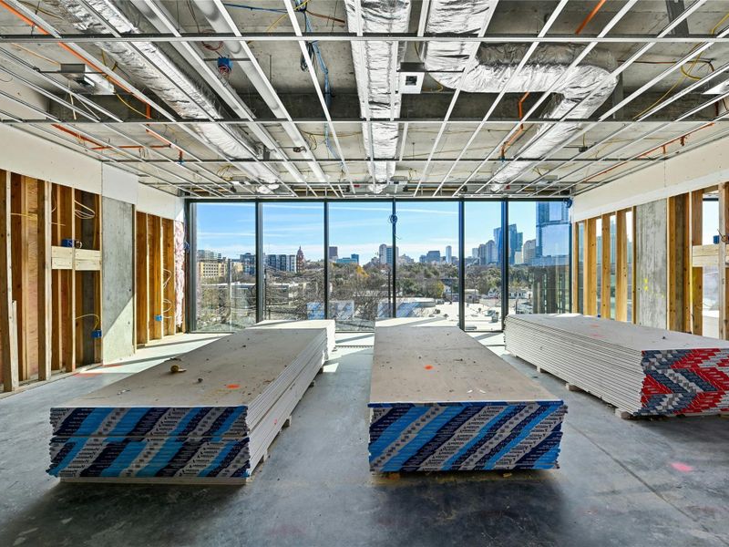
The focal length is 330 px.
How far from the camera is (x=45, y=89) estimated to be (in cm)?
394

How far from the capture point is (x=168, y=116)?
399cm

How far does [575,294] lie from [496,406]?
22.6 feet

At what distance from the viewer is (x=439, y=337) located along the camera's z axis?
15.7 feet

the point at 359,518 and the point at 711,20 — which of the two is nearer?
the point at 359,518

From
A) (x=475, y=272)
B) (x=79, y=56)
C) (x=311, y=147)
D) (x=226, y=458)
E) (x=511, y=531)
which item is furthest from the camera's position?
(x=475, y=272)

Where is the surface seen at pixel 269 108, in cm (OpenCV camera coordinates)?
(-121, -211, 435)

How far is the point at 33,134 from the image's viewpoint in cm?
503

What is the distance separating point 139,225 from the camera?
753cm

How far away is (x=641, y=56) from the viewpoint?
338cm

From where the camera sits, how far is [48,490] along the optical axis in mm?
2616

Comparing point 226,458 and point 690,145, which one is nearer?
point 226,458

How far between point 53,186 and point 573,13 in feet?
24.1

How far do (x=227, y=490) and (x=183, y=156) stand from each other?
5411 mm

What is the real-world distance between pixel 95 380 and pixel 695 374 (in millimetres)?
7740

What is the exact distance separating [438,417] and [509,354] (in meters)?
4.55

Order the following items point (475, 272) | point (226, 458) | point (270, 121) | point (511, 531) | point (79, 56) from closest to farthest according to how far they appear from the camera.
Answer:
1. point (511, 531)
2. point (226, 458)
3. point (79, 56)
4. point (270, 121)
5. point (475, 272)

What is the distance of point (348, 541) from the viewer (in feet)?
6.63

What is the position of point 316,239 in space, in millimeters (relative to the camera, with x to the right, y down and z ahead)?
(-1179, -864, 8500)

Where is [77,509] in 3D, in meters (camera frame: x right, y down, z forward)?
(-1.97, 1.62, 2.40)

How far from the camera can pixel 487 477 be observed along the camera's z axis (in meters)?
2.57

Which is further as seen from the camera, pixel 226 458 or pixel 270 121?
pixel 270 121

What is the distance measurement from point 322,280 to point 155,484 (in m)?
6.08
